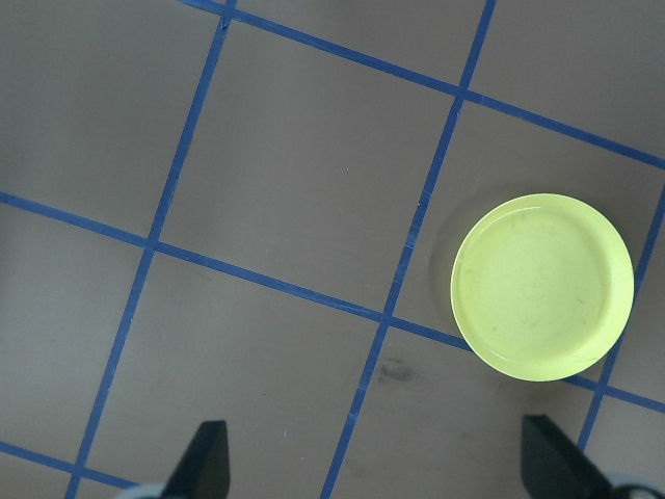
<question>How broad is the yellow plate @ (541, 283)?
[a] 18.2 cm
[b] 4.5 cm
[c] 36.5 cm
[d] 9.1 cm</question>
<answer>[a]</answer>
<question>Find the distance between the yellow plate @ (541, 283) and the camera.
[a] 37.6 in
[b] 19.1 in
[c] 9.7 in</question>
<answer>[b]</answer>
